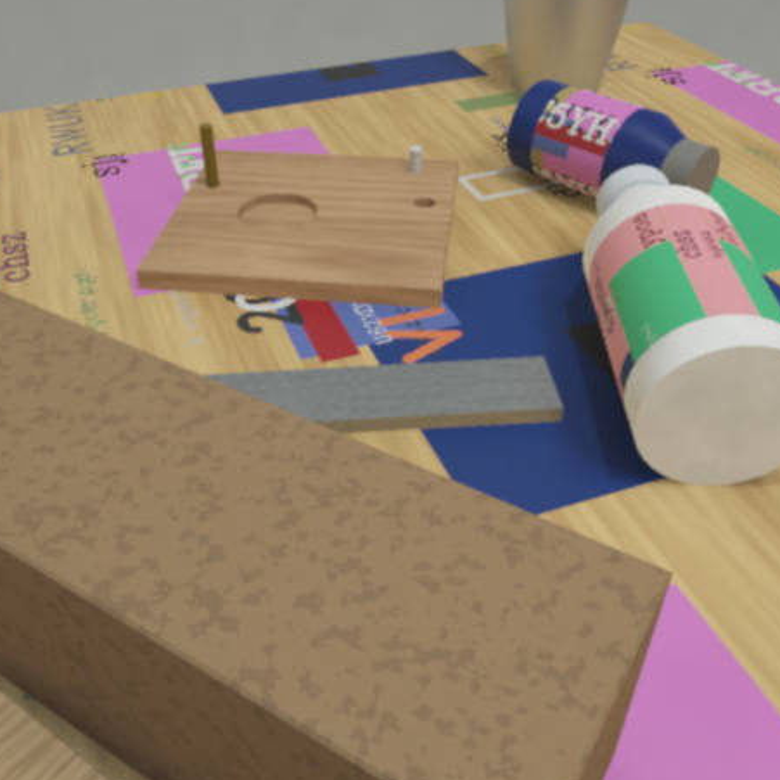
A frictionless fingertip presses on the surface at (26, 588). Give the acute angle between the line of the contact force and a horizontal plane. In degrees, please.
0
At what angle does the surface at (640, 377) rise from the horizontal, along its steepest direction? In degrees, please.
72
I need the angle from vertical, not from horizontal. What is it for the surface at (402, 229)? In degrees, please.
90
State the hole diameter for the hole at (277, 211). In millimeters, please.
37
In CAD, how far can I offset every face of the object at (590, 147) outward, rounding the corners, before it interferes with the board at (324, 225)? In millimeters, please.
24
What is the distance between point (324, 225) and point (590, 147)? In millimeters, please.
126
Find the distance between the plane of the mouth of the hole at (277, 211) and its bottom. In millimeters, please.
5
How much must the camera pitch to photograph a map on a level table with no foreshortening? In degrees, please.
51
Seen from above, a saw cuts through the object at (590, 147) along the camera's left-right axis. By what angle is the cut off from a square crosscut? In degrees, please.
45
